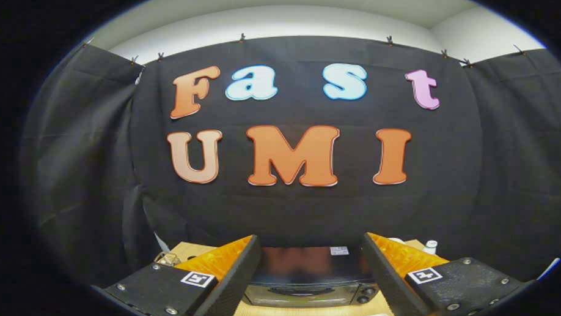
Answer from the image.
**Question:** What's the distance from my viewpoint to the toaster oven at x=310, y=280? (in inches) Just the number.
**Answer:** 15

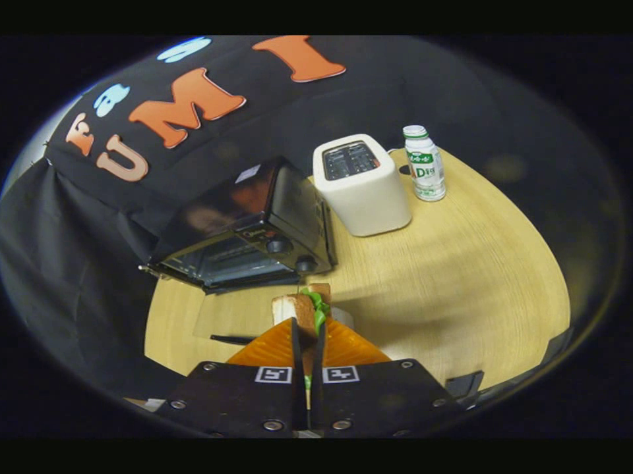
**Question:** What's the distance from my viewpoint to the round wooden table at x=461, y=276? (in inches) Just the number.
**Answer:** 11

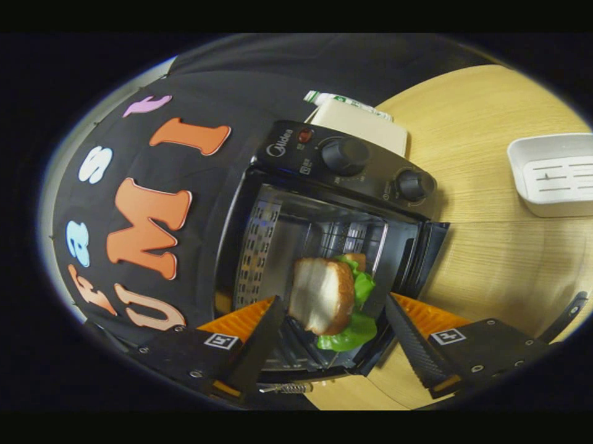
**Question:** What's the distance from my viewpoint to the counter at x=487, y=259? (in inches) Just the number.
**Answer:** 4

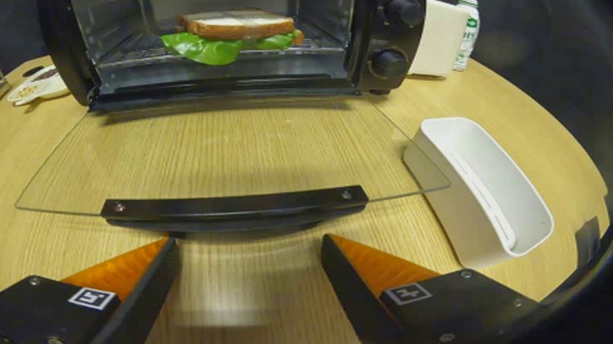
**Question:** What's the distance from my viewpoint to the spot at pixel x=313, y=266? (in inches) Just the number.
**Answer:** 7

